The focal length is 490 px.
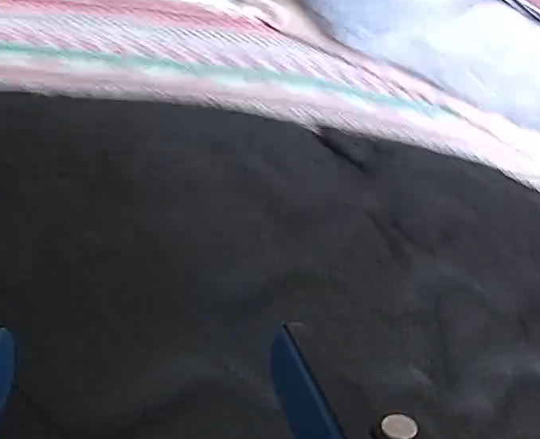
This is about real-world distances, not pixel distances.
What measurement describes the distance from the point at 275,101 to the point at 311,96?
1.81 inches

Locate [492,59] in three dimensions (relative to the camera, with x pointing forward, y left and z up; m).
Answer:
(0.513, -0.271, 0.180)

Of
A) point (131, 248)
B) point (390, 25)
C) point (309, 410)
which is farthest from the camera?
point (390, 25)

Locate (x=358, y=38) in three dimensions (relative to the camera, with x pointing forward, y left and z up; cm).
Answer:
(52.9, -10.8, 20.2)

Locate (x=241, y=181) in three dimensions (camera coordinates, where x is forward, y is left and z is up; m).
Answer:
(0.325, 0.019, 0.025)

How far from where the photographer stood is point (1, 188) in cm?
24.8

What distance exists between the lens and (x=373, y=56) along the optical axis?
21.48 inches

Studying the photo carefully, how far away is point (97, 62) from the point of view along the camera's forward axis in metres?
0.426

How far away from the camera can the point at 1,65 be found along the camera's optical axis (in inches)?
14.72

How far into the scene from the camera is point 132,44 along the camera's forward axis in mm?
467

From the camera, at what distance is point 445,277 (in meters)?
0.314

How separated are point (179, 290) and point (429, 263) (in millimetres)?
174

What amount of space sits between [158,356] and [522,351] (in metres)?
0.239

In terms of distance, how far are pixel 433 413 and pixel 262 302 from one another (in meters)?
0.115

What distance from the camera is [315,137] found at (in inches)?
15.32

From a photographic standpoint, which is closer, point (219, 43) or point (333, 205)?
point (333, 205)

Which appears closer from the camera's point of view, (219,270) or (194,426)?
(194,426)

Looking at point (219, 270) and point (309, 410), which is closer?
point (309, 410)

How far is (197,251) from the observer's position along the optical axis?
268mm

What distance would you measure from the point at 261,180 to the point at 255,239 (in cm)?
5.6

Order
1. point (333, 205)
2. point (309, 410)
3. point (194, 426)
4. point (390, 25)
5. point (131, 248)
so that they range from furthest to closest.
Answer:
point (390, 25) → point (333, 205) → point (131, 248) → point (194, 426) → point (309, 410)

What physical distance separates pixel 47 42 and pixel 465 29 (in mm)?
458

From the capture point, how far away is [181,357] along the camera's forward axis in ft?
0.717
